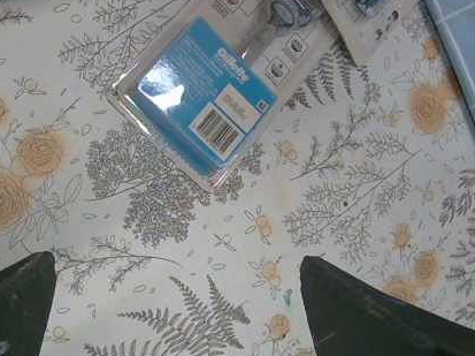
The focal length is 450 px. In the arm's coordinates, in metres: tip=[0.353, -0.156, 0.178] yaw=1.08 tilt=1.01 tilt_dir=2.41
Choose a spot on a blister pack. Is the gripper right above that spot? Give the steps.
Blister pack: pixel (211, 82)
Going straight down, the gripper lands at: (95, 257)
Offset right in the picture ≈ 0.071 m
Offset up in the picture ≈ 0.118 m
Picture right, in the arm's axes = (cos(yaw), sin(yaw)) = (cos(1.08), sin(1.08)) = (0.471, 0.882)
Picture up, in the arm's axes = (-sin(yaw), cos(yaw)) = (-0.882, 0.471)
Move = offset right × picture right + offset up × picture up = 0.071 × (0.471, 0.882) + 0.118 × (-0.882, 0.471) = (-0.071, 0.118) m
New position = tip + move = (0.353, -0.156) + (-0.071, 0.118) = (0.282, -0.038) m
Distance to move = √((-0.071)² + 0.118²) = 0.138 m
Lined up (within 0.02 m)? 0.138 ≥ 0.02, so no
